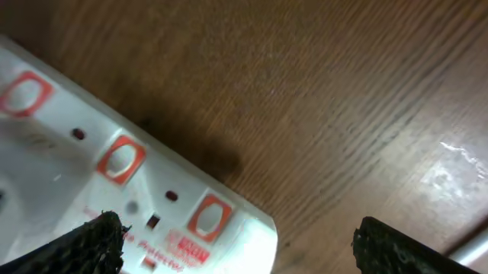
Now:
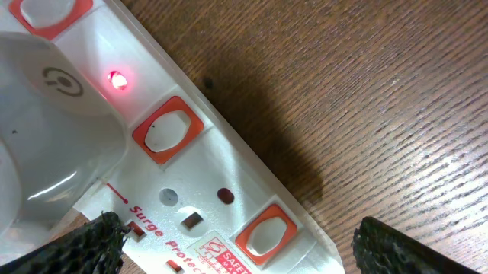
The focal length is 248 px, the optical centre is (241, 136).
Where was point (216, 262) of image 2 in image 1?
[178, 249]
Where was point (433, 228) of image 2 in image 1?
[338, 186]
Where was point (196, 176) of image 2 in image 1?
[147, 187]
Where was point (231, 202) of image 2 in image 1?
[176, 199]
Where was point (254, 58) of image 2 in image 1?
[176, 97]
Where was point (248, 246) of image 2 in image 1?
[198, 230]
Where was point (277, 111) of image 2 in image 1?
[202, 128]
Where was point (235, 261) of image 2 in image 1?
[191, 244]
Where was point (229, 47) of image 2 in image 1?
[155, 94]
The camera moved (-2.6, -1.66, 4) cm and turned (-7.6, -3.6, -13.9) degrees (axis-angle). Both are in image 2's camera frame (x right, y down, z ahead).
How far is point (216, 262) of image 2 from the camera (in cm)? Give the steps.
In image 1: (178, 249)
Lens distortion: small
With the camera's turn undone = (178, 249) rotated by (7.6, 3.6, 13.9) degrees = (177, 195)
Disparity in y = 195 - 262 = -67 px
Pixels from centre = 195 - 136 = 59 px
Depth = (focal length * move down - pixels from centre * move ahead) / disparity = (248 * (-1.66) - 59 * 4) / (-67) = (-411.68 - 236) / (-67) = -647.68 / (-67) = 9.7 cm
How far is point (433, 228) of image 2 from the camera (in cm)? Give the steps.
In image 1: (338, 186)
Lens distortion: small
With the camera's turn undone = (338, 186) rotated by (7.6, 3.6, 13.9) degrees = (343, 177)
Disparity in x = 343 - 433 = -90 px
Pixels from centre = 343 - 241 = 102 px
Depth = (focal length * move right - pixels from centre * move ahead) / disparity = (248 * (-2.6) - 102 * 4) / (-90) = (-644.8 - 408) / (-90) = -1052.8 / (-90) = 11.7 cm
